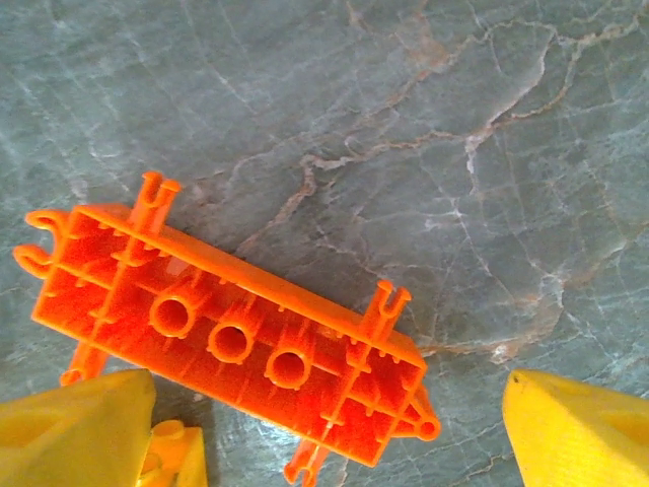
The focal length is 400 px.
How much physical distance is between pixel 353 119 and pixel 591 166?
7.2 cm

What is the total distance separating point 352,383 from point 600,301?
82mm

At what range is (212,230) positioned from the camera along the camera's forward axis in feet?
0.39

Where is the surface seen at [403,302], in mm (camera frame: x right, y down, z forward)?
(18, 16, 98)

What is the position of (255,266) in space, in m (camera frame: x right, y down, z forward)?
(-0.022, 0.008, 0.117)

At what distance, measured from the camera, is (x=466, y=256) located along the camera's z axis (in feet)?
0.39

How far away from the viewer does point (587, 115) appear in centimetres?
11.4

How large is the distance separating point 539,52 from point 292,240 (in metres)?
0.09

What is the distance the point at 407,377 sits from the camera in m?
0.10

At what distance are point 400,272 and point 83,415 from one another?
8.5 cm

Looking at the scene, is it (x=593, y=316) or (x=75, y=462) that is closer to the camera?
(x=75, y=462)

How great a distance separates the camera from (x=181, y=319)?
103mm

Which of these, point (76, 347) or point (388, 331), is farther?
point (76, 347)

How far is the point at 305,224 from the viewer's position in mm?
118

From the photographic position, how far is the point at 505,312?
12.1 cm

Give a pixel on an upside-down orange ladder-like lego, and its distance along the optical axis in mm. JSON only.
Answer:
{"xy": [223, 335], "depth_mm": 102}

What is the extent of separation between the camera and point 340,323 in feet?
0.33
